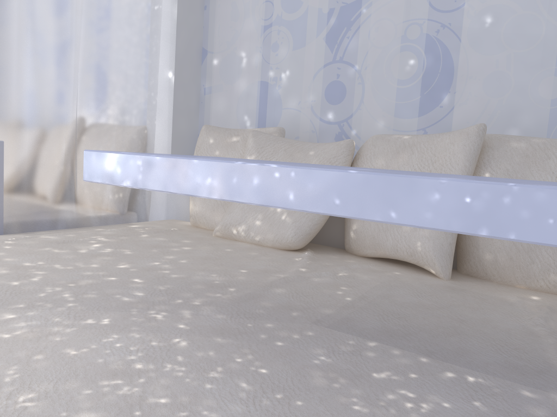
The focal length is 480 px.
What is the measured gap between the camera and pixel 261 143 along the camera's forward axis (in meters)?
2.08

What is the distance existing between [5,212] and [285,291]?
1.33 meters

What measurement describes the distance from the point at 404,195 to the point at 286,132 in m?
1.82

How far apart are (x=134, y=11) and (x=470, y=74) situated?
5.25 feet

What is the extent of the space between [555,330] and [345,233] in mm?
882

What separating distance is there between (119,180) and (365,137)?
1.44 m

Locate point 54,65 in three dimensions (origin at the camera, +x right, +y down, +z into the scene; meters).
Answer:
(-0.96, -0.61, 2.06)

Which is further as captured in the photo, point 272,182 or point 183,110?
point 183,110

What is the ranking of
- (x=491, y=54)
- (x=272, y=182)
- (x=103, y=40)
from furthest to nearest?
(x=103, y=40) > (x=491, y=54) > (x=272, y=182)

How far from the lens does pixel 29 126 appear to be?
2.00m

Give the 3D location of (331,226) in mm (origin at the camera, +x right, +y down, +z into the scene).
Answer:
(226, 78, 2058)

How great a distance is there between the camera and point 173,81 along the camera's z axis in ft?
8.32

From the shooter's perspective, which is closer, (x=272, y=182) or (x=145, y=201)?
(x=272, y=182)

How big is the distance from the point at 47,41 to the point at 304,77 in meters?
1.14

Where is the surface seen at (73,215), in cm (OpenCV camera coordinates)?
(-93, 3, 218)

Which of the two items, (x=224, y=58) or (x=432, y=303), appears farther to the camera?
(x=224, y=58)

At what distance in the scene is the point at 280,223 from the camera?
6.11 ft

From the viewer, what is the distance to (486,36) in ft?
6.12

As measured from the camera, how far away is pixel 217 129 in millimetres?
2368

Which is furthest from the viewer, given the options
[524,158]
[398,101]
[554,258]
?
[398,101]

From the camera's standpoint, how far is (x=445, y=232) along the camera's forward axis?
5.11 feet

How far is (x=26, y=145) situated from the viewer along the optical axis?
6.60ft

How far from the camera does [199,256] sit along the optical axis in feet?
5.47
